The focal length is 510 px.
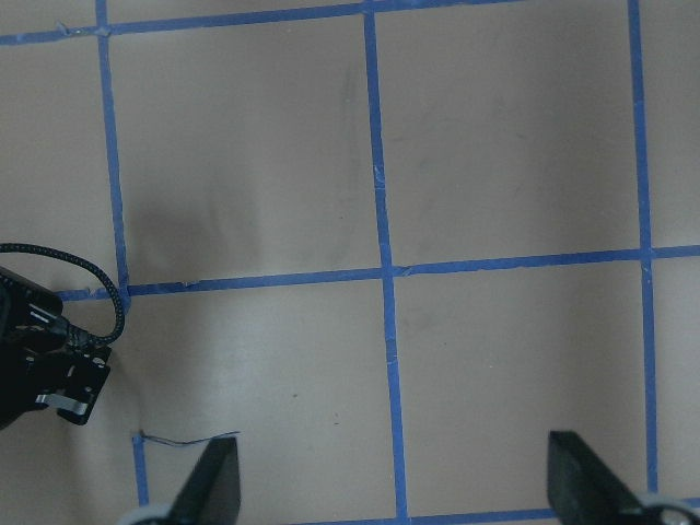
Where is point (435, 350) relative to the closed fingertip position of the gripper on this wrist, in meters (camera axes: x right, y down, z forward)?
(0.063, 0.025, 0.312)

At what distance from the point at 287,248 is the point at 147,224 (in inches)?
5.18

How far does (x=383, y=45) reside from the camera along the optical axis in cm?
45.6

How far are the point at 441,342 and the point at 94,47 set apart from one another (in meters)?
0.418

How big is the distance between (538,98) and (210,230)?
322 millimetres

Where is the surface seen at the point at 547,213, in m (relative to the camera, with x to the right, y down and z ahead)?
(0.175, -0.041, 0.463)

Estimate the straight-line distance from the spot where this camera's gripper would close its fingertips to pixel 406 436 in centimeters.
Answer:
33.6

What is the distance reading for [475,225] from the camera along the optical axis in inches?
18.28

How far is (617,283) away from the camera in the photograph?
1.527ft

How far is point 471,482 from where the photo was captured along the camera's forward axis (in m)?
0.478

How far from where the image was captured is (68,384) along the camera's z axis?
1.256 feet

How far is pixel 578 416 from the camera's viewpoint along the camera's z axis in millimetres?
473

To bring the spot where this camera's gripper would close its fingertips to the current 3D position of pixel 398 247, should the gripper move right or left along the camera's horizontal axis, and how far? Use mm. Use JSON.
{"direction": "right", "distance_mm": 28}

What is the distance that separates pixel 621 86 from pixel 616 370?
0.852ft

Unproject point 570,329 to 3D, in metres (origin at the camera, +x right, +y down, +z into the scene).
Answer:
(0.198, 0.066, 0.468)

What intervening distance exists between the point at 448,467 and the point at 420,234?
222mm

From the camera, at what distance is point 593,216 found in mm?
462

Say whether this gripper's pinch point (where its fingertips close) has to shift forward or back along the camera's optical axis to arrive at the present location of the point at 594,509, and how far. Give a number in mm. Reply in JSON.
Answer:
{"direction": "back", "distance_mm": 42}

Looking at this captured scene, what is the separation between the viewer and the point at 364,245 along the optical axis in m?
0.467

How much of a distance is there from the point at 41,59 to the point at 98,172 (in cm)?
11.5

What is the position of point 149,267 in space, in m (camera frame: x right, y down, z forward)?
(-0.193, 0.008, 0.470)

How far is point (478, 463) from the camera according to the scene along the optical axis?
47.6 cm
